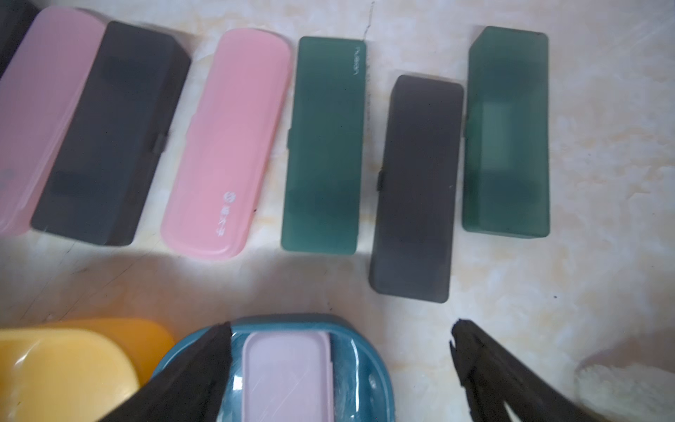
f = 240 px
need width of the dark green case at (320, 227)
Answer in cm. Round it.
Answer: around 7 centimetres
More than 20 centimetres wide: is that true of the pale pink case at (235, 120)?
Answer: no
How long is the pale pink case at (235, 120) from one end to the other, in cm? Round it.
Answer: around 22 centimetres
between the pale pink case at (235, 120) and the yellow tub at (74, 366) which is further from camera
Answer: the pale pink case
Using depth, how far is the yellow tub at (74, 366) from the pale pink case at (235, 120), in cm? Round it.
Answer: around 21 centimetres
